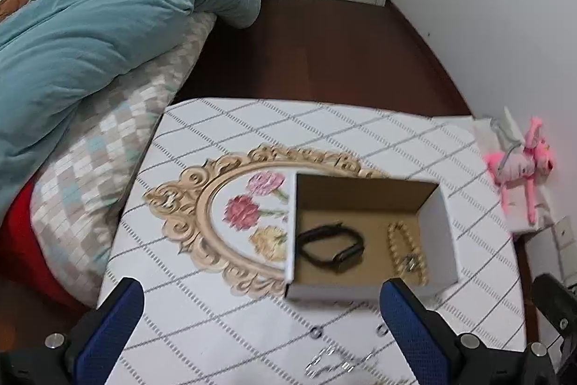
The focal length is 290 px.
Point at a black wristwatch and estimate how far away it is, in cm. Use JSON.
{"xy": [349, 257], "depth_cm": 28.5}
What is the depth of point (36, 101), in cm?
29.1
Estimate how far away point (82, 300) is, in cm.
37.8
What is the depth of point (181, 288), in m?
0.303
